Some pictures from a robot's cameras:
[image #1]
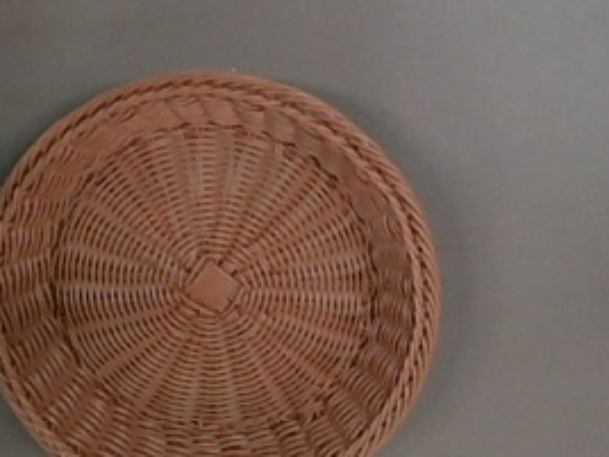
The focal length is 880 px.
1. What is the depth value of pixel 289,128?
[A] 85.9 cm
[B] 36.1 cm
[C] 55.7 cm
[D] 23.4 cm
C
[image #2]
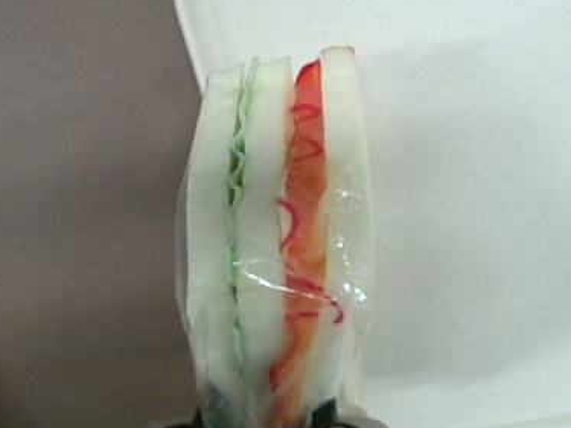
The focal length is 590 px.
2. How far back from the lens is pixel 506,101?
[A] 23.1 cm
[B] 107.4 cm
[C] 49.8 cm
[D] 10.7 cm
A
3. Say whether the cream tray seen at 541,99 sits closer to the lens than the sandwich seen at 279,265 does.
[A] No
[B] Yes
A
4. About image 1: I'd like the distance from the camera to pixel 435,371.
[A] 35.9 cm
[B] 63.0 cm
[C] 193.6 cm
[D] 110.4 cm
B
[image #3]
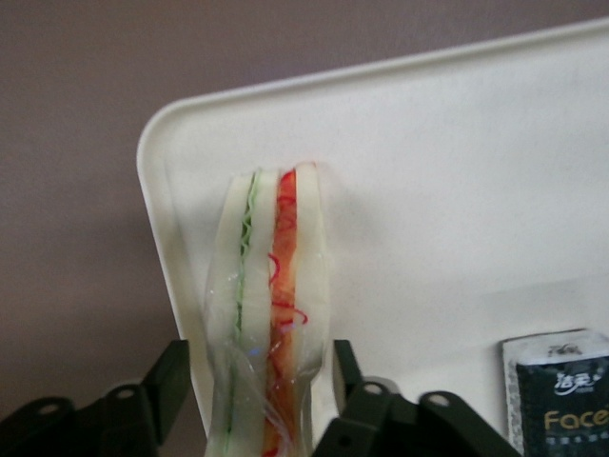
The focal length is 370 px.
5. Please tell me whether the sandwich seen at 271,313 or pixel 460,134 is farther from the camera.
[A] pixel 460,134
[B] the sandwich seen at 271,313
A
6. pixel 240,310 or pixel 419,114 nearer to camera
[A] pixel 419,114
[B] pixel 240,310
B
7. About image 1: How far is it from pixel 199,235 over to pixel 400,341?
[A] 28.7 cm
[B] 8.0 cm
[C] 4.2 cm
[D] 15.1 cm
D
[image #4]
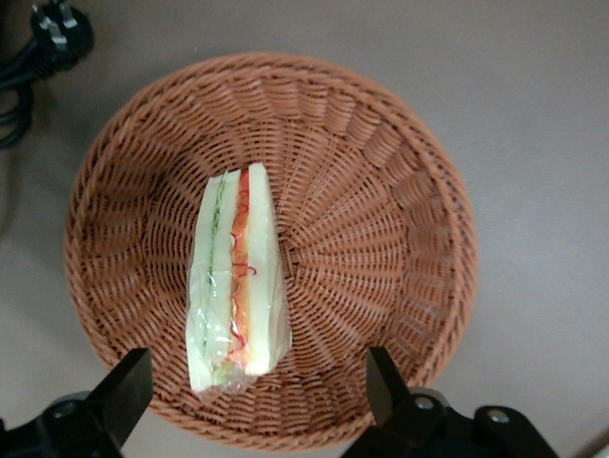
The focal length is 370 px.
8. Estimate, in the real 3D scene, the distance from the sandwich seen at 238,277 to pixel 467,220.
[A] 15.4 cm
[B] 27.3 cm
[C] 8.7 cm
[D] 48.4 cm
A
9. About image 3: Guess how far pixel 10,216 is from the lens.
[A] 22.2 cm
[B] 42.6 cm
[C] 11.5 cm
A
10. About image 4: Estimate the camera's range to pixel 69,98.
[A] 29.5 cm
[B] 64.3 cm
A
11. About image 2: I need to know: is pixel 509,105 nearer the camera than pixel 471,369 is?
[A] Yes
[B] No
A
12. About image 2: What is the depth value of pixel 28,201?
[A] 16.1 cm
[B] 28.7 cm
B
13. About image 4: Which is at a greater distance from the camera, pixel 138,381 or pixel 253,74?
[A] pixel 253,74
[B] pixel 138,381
A
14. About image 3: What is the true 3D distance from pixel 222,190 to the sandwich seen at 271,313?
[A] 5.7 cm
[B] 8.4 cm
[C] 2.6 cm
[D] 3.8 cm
B
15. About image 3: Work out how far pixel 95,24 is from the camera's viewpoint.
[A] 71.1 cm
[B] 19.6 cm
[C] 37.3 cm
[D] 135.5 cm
B
